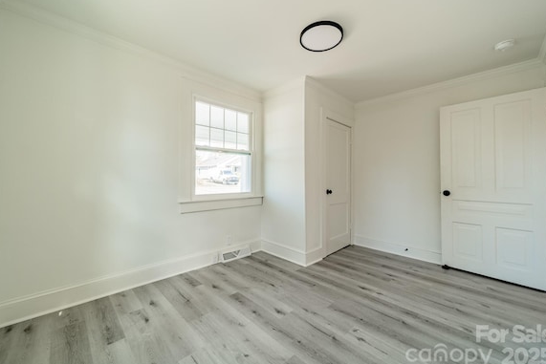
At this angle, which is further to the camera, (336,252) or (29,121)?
(336,252)

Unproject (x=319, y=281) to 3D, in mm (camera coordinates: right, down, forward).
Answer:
(534, 1133, 2632)

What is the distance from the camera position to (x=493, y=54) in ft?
8.13

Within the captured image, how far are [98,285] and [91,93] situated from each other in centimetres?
185

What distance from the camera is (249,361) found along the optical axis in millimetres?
1482

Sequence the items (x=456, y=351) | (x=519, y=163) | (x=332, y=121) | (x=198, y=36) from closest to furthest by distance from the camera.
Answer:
(x=456, y=351) → (x=198, y=36) → (x=519, y=163) → (x=332, y=121)

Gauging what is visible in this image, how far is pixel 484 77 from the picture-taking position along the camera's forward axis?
2887mm

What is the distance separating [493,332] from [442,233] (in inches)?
59.5

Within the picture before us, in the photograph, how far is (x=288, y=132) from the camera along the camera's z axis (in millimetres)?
3268

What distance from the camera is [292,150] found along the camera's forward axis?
10.6ft

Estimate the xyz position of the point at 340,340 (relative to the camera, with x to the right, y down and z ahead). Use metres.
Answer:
(0.49, 1.15, 1.69)

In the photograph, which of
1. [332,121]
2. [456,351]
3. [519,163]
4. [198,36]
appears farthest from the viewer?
[332,121]

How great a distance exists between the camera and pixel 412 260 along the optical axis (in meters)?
3.36

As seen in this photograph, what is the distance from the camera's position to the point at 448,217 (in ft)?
10.0

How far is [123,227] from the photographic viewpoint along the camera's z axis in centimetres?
233

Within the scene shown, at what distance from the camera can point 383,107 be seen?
12.2ft

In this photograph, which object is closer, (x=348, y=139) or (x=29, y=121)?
(x=29, y=121)

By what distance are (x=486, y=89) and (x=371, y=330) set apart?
322 cm

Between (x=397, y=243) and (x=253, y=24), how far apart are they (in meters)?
3.58

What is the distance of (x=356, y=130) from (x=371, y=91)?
2.42ft

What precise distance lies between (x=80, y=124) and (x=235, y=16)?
5.64ft

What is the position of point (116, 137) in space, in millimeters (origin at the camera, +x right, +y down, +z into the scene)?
(-1588, -459, 2250)

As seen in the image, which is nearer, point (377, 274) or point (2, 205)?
point (2, 205)
